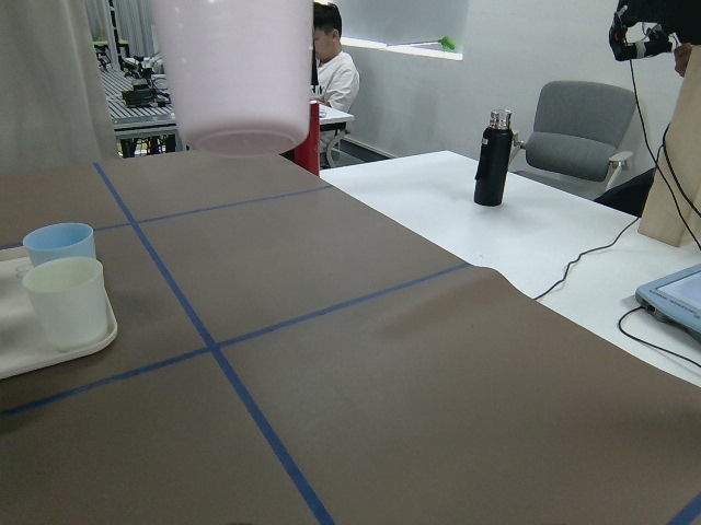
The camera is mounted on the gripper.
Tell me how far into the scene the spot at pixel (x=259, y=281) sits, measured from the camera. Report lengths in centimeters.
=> 70.3
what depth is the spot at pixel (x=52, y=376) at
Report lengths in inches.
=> 20.4
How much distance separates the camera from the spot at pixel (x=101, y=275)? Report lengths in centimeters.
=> 54.0
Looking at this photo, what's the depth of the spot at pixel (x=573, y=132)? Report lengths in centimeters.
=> 243.4
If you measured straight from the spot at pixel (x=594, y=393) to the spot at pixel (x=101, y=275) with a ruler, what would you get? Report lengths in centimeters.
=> 52.9
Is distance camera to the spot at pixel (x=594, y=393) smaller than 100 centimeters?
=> yes
